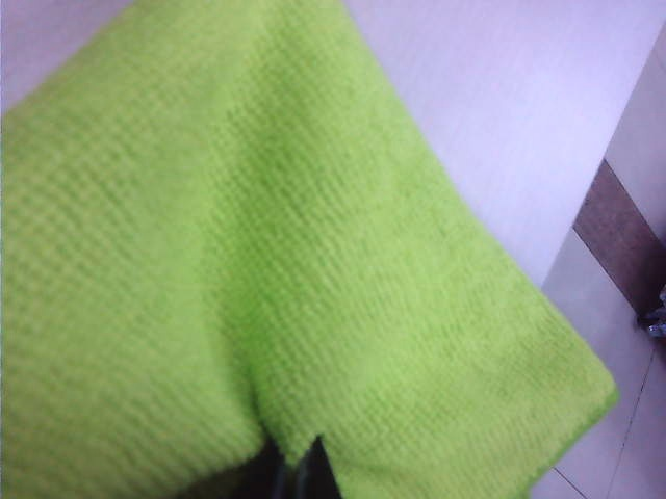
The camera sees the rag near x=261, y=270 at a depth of 89 mm.
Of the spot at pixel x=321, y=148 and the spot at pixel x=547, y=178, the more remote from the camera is the spot at pixel x=547, y=178.
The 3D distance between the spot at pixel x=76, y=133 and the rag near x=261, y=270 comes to 38 mm.
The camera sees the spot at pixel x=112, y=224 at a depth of 77 mm.
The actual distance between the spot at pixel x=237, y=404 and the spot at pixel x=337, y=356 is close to 20 mm.
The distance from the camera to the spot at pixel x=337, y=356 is 91 mm.
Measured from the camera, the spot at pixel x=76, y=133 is 74 mm away.
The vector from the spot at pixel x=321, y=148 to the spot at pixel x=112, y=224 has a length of 40 mm.
